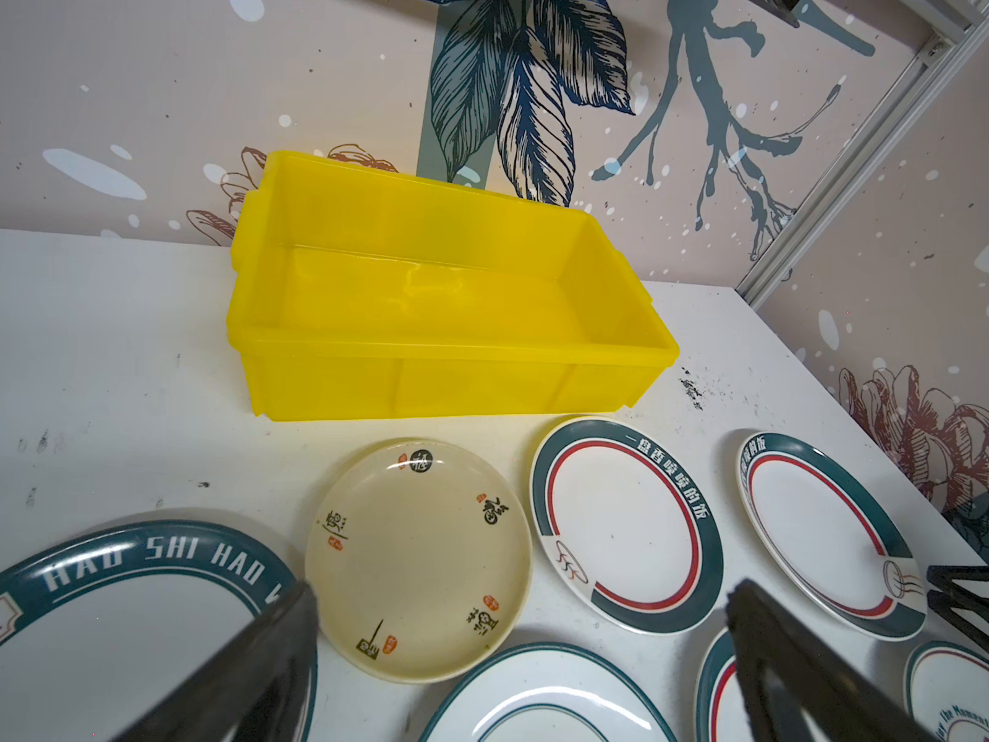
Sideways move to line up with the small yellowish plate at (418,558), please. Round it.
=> About 7 centimetres to the left, I think.
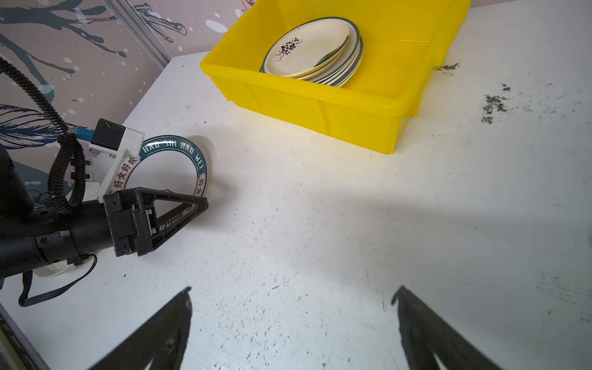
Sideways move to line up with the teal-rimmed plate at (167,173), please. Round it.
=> About 25 centimetres to the left, I think.
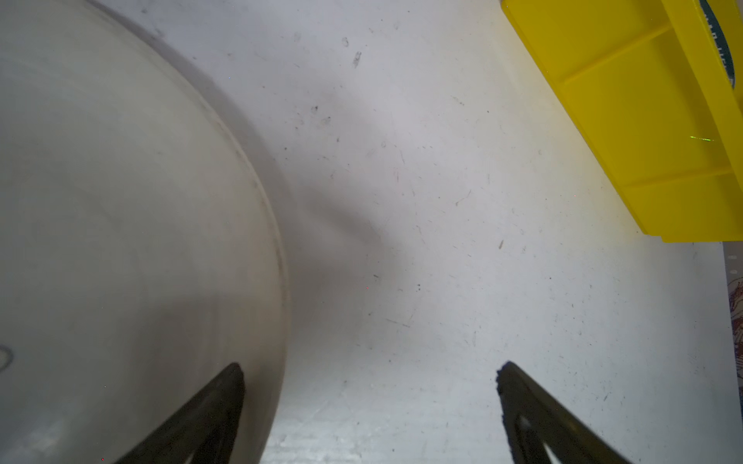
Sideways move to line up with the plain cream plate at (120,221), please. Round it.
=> About 9 centimetres to the left, I think.
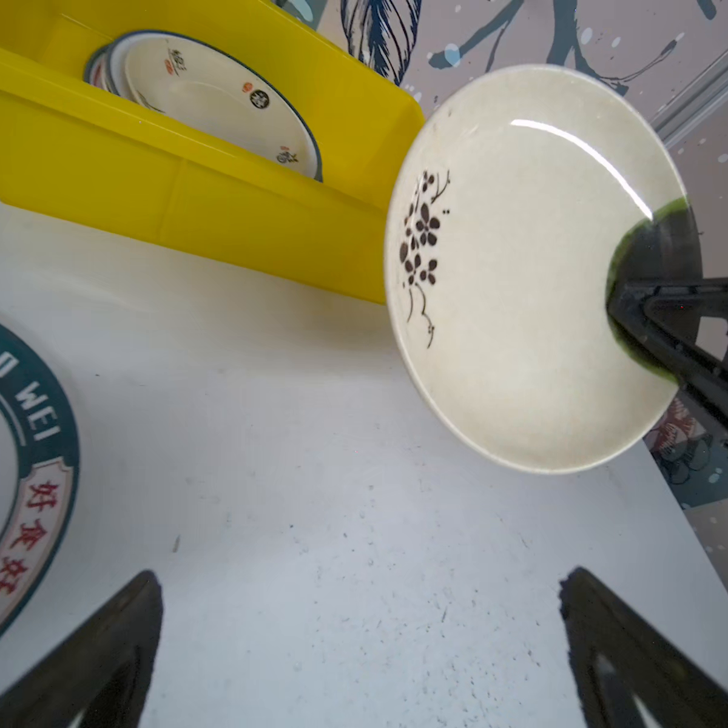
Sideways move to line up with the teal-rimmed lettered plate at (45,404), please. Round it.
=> About 15 centimetres to the left, I think.
